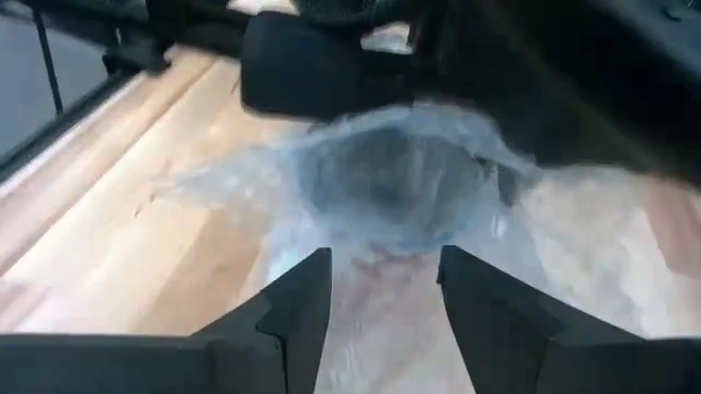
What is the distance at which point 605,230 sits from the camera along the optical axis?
31.4 centimetres

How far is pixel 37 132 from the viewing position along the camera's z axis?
27.9 centimetres

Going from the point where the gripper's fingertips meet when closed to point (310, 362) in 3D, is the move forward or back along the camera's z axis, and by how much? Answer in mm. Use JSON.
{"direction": "back", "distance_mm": 33}

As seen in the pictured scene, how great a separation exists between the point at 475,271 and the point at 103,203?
0.864 ft

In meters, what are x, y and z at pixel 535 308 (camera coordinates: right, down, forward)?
(0.034, 0.020, 0.068)

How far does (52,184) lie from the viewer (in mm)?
253

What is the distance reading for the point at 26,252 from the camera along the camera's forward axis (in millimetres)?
221

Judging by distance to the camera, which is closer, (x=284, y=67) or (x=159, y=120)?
(x=284, y=67)

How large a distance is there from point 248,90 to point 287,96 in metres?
0.01

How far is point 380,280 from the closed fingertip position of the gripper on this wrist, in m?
0.13

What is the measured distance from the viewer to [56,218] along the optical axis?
23.7 cm

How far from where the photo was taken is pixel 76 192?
252 millimetres

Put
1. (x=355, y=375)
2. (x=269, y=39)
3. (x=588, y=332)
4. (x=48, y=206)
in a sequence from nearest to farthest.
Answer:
(x=588, y=332)
(x=269, y=39)
(x=355, y=375)
(x=48, y=206)

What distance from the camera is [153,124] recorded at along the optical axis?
1.001 feet

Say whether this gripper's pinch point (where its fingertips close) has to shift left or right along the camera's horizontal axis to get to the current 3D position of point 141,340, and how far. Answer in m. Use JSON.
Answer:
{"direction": "left", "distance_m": 0.032}

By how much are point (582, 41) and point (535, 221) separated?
0.24 meters

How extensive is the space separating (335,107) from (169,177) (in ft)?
0.65

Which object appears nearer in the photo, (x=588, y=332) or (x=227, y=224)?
(x=588, y=332)

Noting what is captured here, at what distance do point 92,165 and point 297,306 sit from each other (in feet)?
0.91

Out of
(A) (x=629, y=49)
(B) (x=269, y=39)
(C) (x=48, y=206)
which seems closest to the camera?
(A) (x=629, y=49)

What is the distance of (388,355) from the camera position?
0.20 metres

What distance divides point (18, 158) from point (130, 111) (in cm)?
8.6

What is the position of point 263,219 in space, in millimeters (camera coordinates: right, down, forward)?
(-65, 14, 259)

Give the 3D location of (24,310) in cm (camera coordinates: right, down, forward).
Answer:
(-18.6, 6.2, 20.1)

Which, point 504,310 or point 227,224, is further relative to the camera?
point 227,224

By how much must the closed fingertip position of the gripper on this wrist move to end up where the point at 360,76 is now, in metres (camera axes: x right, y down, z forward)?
(-0.008, -0.061, 0.015)

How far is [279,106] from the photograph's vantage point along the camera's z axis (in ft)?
0.40
